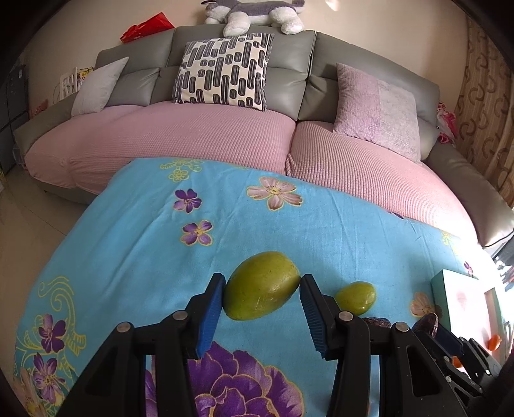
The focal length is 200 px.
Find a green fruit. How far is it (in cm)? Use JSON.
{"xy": [261, 294], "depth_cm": 10.0}
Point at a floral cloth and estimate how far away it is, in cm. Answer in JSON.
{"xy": [135, 231], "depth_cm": 21.6}
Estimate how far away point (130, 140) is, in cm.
42.4
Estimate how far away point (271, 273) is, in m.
0.106
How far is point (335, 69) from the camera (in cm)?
64.8
